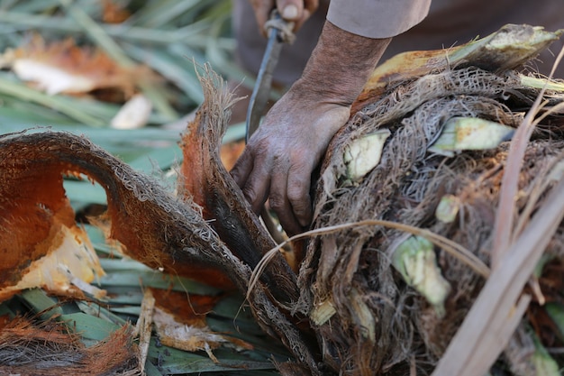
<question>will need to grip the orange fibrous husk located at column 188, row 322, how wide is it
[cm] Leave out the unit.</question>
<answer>7.0</answer>
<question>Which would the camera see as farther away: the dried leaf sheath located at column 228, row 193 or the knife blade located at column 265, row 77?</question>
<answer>knife blade</answer>
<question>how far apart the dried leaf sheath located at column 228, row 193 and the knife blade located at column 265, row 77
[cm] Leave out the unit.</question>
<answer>28.2</answer>
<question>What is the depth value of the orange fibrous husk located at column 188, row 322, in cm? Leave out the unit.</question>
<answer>104.2</answer>
